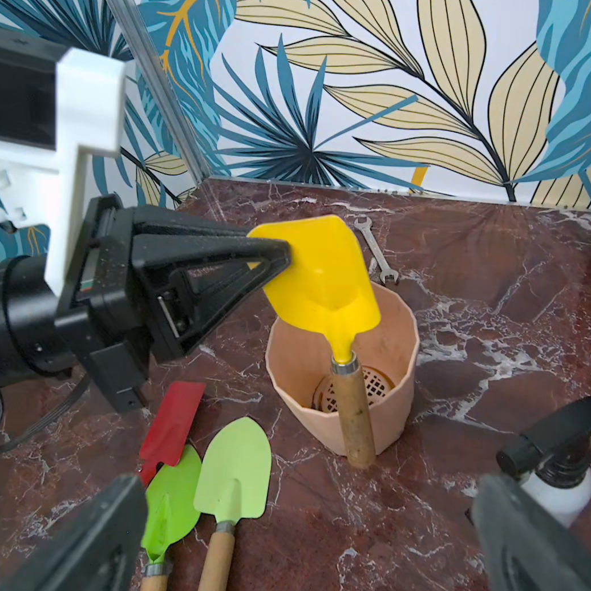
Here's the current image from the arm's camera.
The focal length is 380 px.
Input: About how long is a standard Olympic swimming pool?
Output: A standard Olympic swimming pool is 50 metres long.
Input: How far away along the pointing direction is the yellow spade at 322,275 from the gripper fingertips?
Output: The yellow spade at 322,275 is 141 mm ahead.
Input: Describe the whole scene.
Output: A black robot gripper holds a small tool with a wooden handle over a pot on a dark reddish, marble-patterned surface. Other small garden tools lie nearby, along with a metal wrench and a black-and-white object at the right. The wall behind is decorated with large blue and cream leaves.
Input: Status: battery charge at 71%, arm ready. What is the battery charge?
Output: The battery charge is 71%.
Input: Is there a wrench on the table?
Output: Yes, there is.
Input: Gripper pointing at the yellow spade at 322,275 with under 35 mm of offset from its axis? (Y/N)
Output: Y
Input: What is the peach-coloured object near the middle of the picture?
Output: A plant pot.
